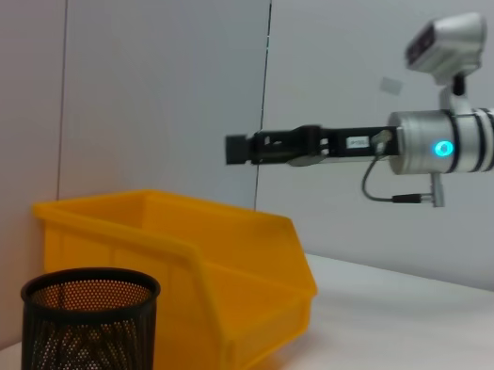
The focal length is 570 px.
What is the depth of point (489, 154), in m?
0.52
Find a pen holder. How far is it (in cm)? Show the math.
Position in the image: (91, 314)
Opposite edges: (23, 319), (155, 319)
Span in pixels = 155 − 23 = 132 px
Physical span ≈ 7.6 cm
Distance = focal length × physical span ÷ span in pixels = 570 × 7.6 ÷ 132 = 32.8 cm
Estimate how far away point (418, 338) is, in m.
0.60
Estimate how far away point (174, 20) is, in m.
0.67
